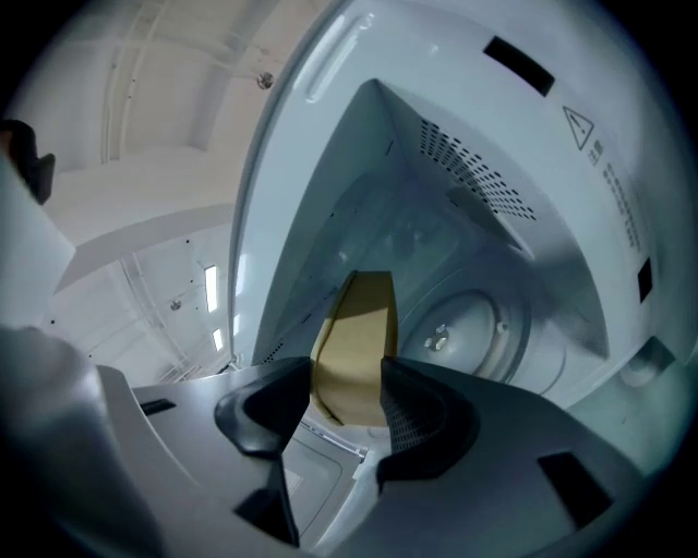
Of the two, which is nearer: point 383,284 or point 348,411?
point 348,411

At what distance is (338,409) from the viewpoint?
0.094m

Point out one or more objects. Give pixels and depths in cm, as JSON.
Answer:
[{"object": "tan food container", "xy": [354, 350], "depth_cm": 9.5}]

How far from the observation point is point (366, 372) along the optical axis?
0.087 metres

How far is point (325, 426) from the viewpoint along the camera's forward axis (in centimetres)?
18.5

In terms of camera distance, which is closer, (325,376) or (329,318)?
(325,376)

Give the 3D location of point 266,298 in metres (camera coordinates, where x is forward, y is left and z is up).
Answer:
(0.092, 0.048, -0.013)

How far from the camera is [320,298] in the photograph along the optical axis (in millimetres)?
355

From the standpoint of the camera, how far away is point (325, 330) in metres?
0.106

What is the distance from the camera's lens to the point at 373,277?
0.452ft

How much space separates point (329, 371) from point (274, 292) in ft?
0.190

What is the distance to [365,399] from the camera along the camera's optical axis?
3.42 inches

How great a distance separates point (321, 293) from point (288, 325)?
10.7 centimetres

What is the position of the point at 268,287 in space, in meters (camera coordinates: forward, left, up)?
(0.086, 0.043, -0.006)

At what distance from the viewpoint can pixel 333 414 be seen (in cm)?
9.7

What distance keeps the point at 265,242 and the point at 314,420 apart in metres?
0.244

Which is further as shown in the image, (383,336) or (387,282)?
(387,282)

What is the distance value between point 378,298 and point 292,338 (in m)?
0.204
